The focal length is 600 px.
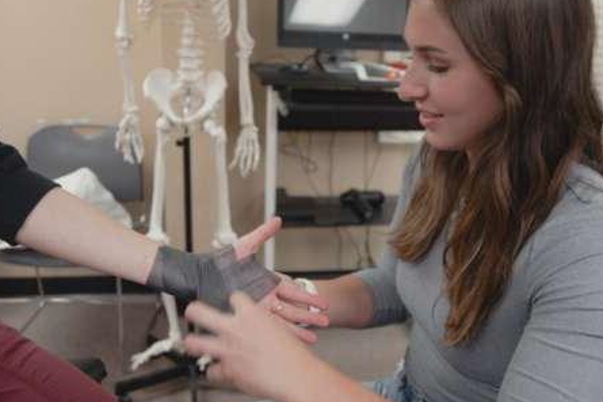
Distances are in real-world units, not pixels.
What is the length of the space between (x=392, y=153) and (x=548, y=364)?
2.39 meters

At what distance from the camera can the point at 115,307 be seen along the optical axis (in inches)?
111

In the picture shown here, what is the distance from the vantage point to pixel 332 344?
253 cm

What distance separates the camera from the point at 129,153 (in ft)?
7.29

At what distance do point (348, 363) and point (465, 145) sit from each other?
169cm

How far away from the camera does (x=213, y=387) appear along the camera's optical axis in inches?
88.8

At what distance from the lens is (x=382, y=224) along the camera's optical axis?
106 inches

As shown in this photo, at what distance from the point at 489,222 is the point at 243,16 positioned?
1.42 metres

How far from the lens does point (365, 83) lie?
7.73ft

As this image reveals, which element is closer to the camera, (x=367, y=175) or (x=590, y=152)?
(x=590, y=152)

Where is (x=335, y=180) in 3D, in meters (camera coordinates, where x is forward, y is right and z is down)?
(3.02, 0.17, -0.10)

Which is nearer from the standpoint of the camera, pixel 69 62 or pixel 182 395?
pixel 182 395

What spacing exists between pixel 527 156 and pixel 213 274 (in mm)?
549

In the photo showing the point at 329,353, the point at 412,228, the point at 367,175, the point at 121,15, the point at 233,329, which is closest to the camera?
the point at 233,329

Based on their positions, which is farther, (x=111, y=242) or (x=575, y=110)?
(x=111, y=242)

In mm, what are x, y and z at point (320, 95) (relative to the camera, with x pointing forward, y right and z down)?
(2395, 77, -423)

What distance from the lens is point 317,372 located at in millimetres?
674

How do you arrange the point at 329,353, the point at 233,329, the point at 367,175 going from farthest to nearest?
the point at 367,175, the point at 329,353, the point at 233,329

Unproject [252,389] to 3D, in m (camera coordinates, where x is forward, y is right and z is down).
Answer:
(0.68, -0.05, 0.21)

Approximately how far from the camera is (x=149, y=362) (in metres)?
2.35

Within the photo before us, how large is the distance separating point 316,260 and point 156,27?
138cm

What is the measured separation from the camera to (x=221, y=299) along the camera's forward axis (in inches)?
39.4

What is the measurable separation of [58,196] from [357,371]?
158cm
